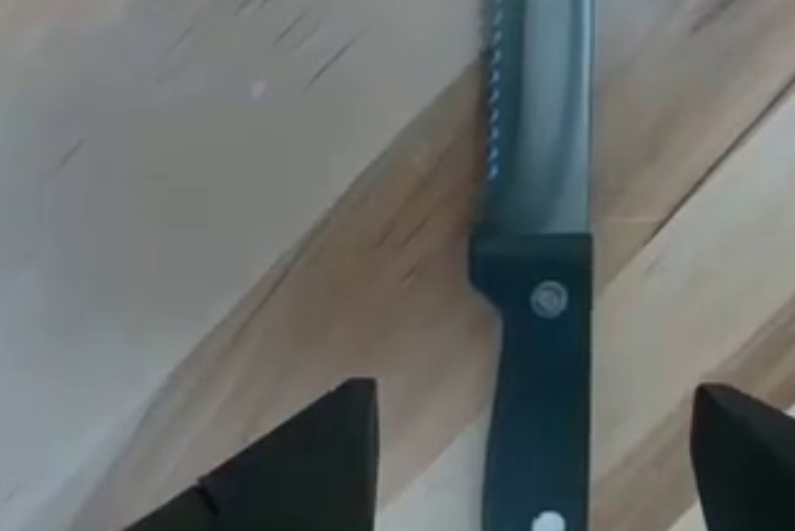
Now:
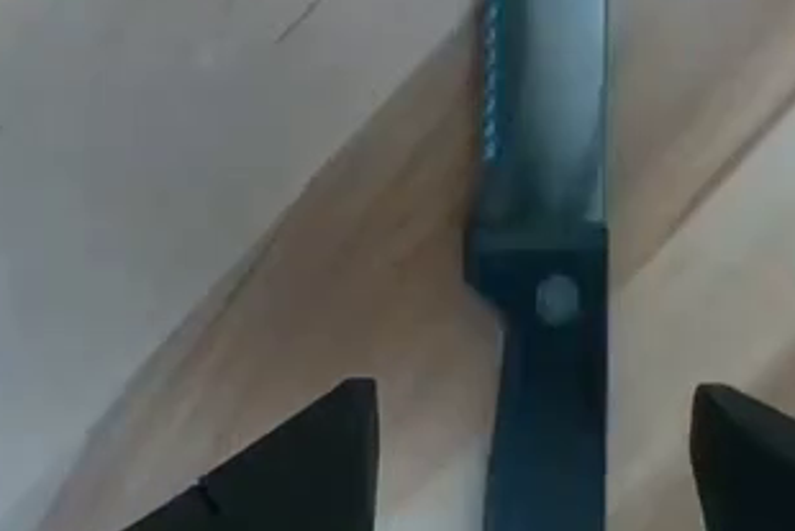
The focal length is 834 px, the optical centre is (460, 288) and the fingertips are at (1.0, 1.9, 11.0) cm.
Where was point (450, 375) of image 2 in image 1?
[455, 365]
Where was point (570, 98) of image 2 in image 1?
[559, 130]
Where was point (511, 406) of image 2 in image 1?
[507, 392]
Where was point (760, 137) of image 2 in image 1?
[722, 161]
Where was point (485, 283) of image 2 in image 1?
[488, 284]
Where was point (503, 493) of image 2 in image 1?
[500, 471]
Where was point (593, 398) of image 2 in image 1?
[579, 384]
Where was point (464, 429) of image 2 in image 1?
[466, 412]
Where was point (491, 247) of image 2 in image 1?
[492, 254]
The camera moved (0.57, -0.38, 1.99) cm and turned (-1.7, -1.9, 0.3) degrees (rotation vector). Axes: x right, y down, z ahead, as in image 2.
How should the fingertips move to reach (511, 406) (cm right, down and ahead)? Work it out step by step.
Same point in image 1: (507, 392)
Lens distortion: small
With the camera's turn undone = (507, 392) rotated by (1.7, 1.9, -0.3) degrees = (535, 367)
Shift in y = 367 - 406 = -39 px
Pixels from centre = 367 - 288 = 79 px
Depth = (focal length * move down - pixels from centre * move ahead) / shift = (834 * (-0.38) - 79 * 1.99) / (-39) = (-316.92 - 157.21) / (-39) = -474.13 / (-39) = 12.2 cm
Right of the camera = (x - centre x) * depth / focal length = (511 - 460) * 12.2 / 834 = 0.7 cm
Down from the camera = (y - centre y) * depth / focal length = (406 - 288) * 12.2 / 834 = 1.7 cm
Offset = (right, down, depth) - fingertips = (0.7, 1.7, 12.2) - (1.0, 1.9, 11.0) = (-0.3, -0.2, 1.2) cm
If I closed now, would that point be between the fingertips? maybe
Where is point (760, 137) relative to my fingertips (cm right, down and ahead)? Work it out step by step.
Same point in image 1: (722, 161)
Lens distortion: small
With the camera's turn undone = (722, 161) rotated by (1.7, 1.9, -0.3) degrees = (753, 133)
Shift in x = 753 - 760 = -7 px, too small to triangulate
Estimated depth ~ 12.8 cm
Right of the camera = (x - centre x) * depth / focal length = (760 - 460) * 12.8 / 834 = 4.6 cm
Down from the camera = (y - centre y) * depth / focal length = (137 - 288) * 12.8 / 834 = -2.3 cm
Offset = (right, down, depth) - fingertips = (4.6, -2.3, 12.8) - (1.0, 1.9, 11.0) = (3.6, -4.2, 1.8) cm
If I closed now, would that point be between the fingertips? no
